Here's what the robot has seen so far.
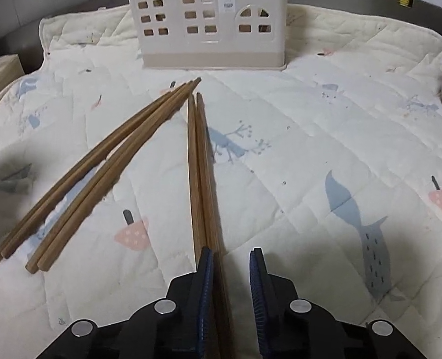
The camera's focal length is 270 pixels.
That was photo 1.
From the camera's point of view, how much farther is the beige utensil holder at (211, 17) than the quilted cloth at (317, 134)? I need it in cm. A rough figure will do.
~6 centimetres

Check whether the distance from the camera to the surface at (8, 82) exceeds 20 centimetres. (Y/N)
Y

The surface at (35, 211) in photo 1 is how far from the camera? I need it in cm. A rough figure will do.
~17 centimetres

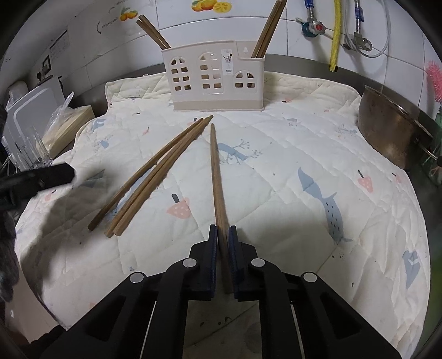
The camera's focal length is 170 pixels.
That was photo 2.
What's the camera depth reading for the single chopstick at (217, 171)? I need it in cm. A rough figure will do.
~18 centimetres

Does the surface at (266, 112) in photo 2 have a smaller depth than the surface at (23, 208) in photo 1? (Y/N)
N

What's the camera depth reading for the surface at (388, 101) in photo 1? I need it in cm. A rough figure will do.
~24 centimetres

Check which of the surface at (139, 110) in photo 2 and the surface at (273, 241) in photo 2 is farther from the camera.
The surface at (139, 110) in photo 2

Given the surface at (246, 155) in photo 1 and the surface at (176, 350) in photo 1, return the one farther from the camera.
The surface at (246, 155) in photo 1

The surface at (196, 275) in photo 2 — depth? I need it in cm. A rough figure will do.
~7 centimetres

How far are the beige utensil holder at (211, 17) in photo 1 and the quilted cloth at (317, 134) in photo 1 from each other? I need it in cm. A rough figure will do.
~18 centimetres

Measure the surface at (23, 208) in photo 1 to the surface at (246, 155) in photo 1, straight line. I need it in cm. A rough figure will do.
~19 centimetres

